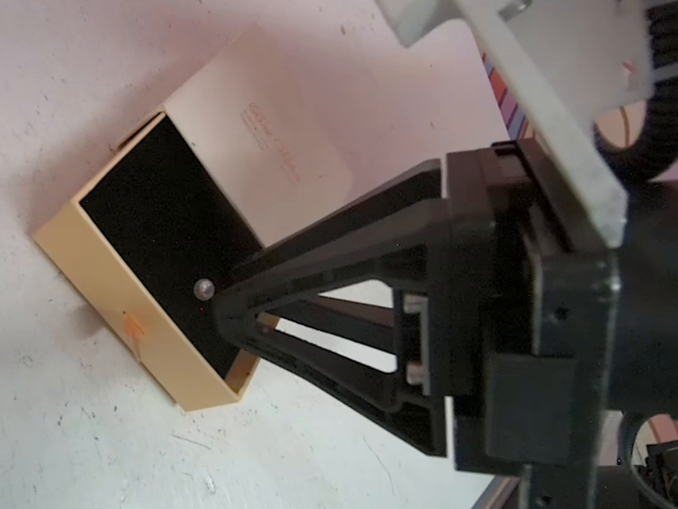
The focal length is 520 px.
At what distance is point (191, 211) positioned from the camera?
197mm

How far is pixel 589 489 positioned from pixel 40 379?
15.2 cm

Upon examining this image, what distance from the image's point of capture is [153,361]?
7.14 inches

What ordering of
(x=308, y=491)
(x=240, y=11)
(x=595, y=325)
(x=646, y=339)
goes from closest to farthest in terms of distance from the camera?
(x=595, y=325) < (x=646, y=339) < (x=308, y=491) < (x=240, y=11)

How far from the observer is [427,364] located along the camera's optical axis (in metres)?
0.156

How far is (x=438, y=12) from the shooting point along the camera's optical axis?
138mm

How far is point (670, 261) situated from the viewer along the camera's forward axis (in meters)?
0.150

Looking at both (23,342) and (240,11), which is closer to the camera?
(23,342)

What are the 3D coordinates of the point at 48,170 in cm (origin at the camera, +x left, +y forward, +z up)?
(10.7, 17.7, 3.0)

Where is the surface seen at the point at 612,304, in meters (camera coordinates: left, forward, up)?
(-0.050, 0.122, -0.010)

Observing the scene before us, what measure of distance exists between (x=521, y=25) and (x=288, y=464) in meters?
0.181

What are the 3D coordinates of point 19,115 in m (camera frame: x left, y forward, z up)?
(0.117, 0.172, 0.049)

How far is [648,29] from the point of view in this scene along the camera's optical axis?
14.8cm

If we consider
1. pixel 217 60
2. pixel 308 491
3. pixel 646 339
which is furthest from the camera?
pixel 308 491

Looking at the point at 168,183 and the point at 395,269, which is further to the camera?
the point at 168,183

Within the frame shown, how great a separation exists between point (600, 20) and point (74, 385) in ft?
0.566

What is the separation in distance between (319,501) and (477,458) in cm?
12.2

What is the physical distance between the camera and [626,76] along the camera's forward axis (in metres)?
0.153

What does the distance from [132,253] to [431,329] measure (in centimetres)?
9.7

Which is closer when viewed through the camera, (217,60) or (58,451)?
(58,451)

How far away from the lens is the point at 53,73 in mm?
190

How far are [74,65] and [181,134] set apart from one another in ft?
0.184

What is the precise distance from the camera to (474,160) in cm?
18.4
